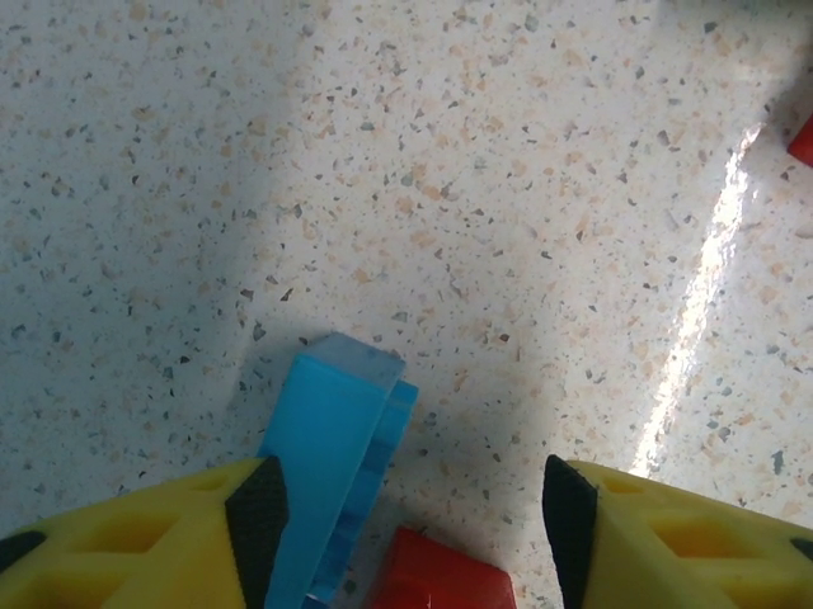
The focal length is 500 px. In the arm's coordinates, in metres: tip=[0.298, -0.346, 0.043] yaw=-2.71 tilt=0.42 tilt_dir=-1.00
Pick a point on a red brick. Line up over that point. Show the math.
Red brick: pixel (438, 577)
Where the gripper would land: (421, 433)
Error right in the picture ≈ 0.005 m
Error up in the picture ≈ -0.030 m
Picture right, in the arm's axes = (cos(yaw), sin(yaw)) = (cos(-2.71), sin(-2.71)) = (-0.908, -0.418)
Picture up, in the arm's axes = (-sin(yaw), cos(yaw)) = (0.418, -0.908)
Move = error right × picture right + error up × picture up = 0.005 × (-0.908, -0.418) + (-0.030) × (0.418, -0.908) = (-0.017, 0.025) m
New position = tip + move = (0.298, -0.346) + (-0.017, 0.025) = (0.281, -0.321) m
Distance to move = √((-0.017)² + 0.025²) = 0.030 m
Already lined up (within 0.02 m)? 0.030 ≥ 0.02, so no
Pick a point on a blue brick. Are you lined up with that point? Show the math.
Blue brick: pixel (333, 458)
Where the gripper would land: (421, 433)
Error right in the picture ≈ -0.014 m
Error up in the picture ≈ 0.005 m, after correcting for the viewing angle (in raw pixels, the point is below the landing spot)
Picture right, in the arm's axes = (cos(yaw), sin(yaw)) = (cos(-2.71), sin(-2.71)) = (-0.908, -0.418)
Picture up, in the arm's axes = (-sin(yaw), cos(yaw)) = (0.418, -0.908)
Move = error right × picture right + error up × picture up = -0.014 × (-0.908, -0.418) + 0.005 × (0.418, -0.908) = (0.015, 0.001) m
New position = tip + move = (0.298, -0.346) + (0.015, 0.001) = (0.313, -0.345) m
Distance to move = √(0.015² + 0.001²) = 0.015 m
Lined up (within 0.02 m)? 0.015 < 0.02, so yes
